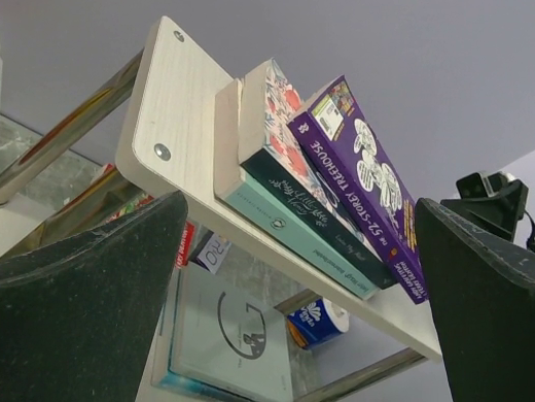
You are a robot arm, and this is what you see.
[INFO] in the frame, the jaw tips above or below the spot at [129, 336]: above
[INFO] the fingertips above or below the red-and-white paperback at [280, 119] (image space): below
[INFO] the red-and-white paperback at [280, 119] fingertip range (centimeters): 17.2
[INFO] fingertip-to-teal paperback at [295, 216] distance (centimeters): 15.2
